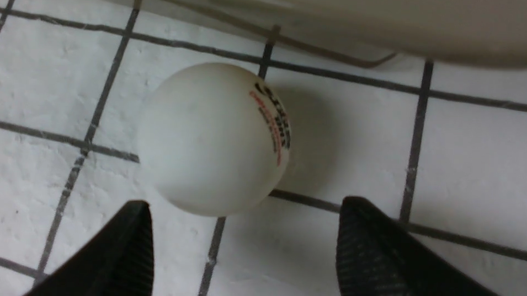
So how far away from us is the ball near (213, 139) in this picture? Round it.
about 11 cm

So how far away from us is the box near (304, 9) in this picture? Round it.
about 6 cm

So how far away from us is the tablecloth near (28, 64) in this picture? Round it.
about 17 cm

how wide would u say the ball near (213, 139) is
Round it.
about 4 cm

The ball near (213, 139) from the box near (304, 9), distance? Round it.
about 6 cm

